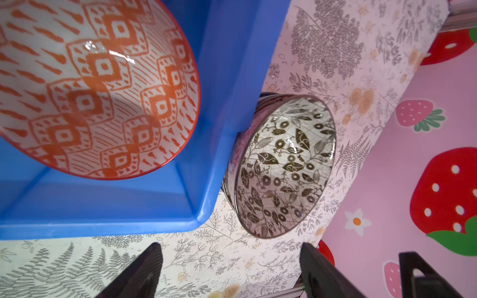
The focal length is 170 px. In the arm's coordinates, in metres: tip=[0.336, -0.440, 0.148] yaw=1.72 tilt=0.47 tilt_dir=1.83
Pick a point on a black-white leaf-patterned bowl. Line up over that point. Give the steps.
Black-white leaf-patterned bowl: pixel (284, 167)
Going straight down, the gripper lands at: (207, 209)
Offset right in the image: about 0.104 m
Offset up in the image: about -0.005 m (measured in the arm's xy plane; from this camera angle, the point appears above the landing spot)
Image right, in the arm's axes = (cos(yaw), sin(yaw)) = (cos(1.72), sin(1.72)) = (-0.149, 0.989)
Image up, in the arm's axes = (-sin(yaw), cos(yaw)) = (-0.989, -0.149)
Move = offset right * image right + offset up * image up = 0.104 * (-0.149, 0.989) + (-0.005) * (-0.989, -0.149) = (-0.011, 0.104) m
Target = tip + move = (0.336, -0.440) + (-0.011, 0.104) = (0.325, -0.336) m
Length of the move = sqrt((-0.011)^2 + 0.104^2) = 0.105 m
Lined up to begin with (within 0.02 m)? 0.105 >= 0.02, so no
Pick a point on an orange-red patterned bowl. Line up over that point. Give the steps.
Orange-red patterned bowl: pixel (98, 90)
Going straight down, the gripper lands at: (207, 209)
Offset right in the image: about -0.060 m
Offset up in the image: about 0.076 m
Image right, in the arm's axes = (cos(yaw), sin(yaw)) = (cos(1.72), sin(1.72)) = (-0.149, 0.989)
Image up, in the arm's axes = (-sin(yaw), cos(yaw)) = (-0.989, -0.149)
Move = offset right * image right + offset up * image up = -0.060 * (-0.149, 0.989) + 0.076 * (-0.989, -0.149) = (-0.066, -0.071) m
Target = tip + move = (0.336, -0.440) + (-0.066, -0.071) = (0.270, -0.511) m
Length of the move = sqrt((-0.066)^2 + (-0.071)^2) = 0.097 m
Lined up to begin with (within 0.02 m)? 0.097 >= 0.02, so no
